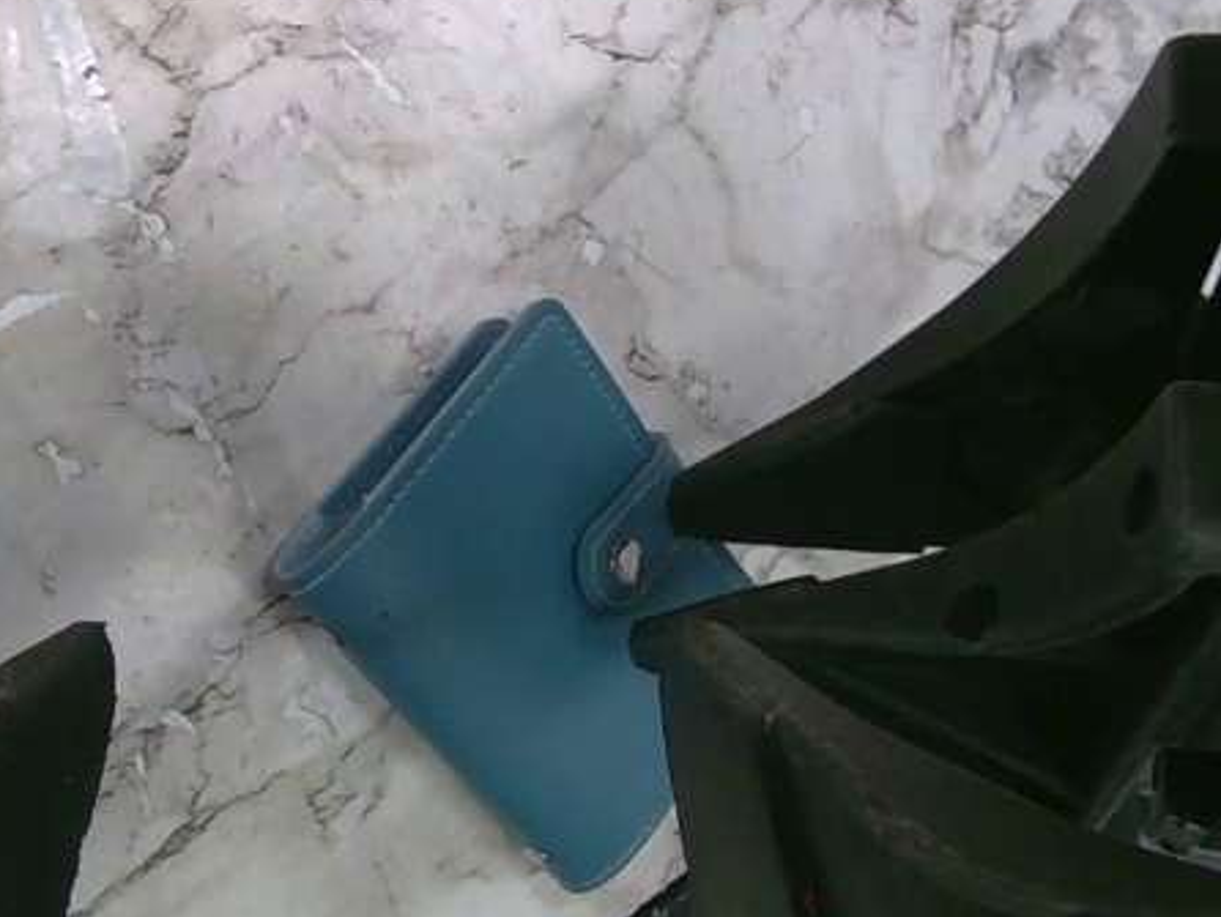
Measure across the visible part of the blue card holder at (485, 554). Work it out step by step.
Actual size ≈ 7.2 cm
Edges: (415, 725), (666, 485)
Size in the image = √((666 - 415)² + (725 - 485)²) = 347 px
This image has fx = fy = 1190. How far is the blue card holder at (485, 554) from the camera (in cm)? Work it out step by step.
Depth = focal length × actual size / size in the image = 1190 × 7.2 / 347 = 24.7 cm
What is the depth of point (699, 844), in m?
0.131
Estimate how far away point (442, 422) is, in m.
0.223
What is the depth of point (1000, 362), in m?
0.179
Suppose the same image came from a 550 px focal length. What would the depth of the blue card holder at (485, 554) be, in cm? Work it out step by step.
Depth = focal length × actual size / size in the image = 550 × 7.2 / 347 = 11.4 cm
